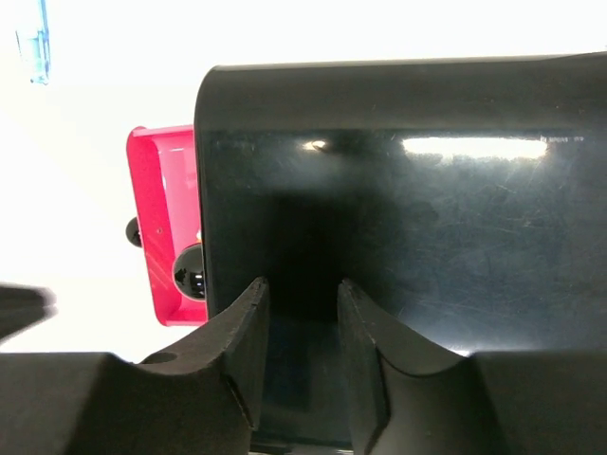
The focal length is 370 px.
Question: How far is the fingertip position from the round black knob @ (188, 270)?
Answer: Estimated at 6.8 cm.

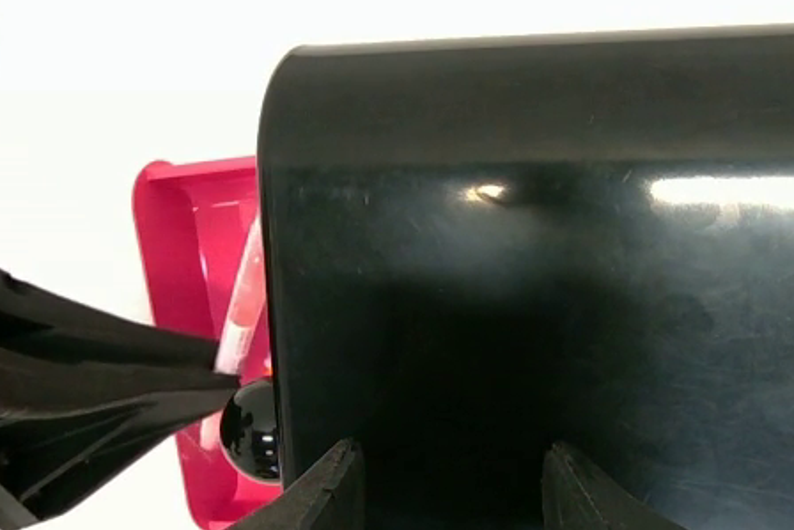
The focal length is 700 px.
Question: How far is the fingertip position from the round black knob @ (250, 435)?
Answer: Estimated at 6.6 cm.

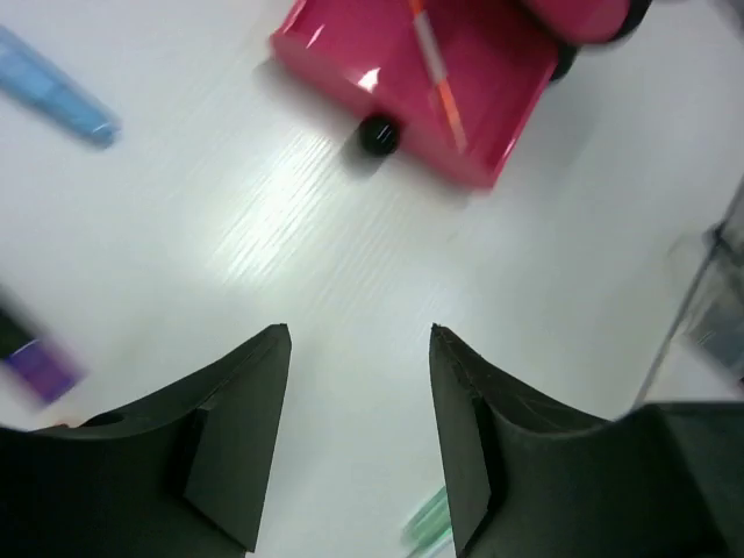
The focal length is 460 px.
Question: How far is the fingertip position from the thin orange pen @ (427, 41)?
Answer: Estimated at 27.4 cm.

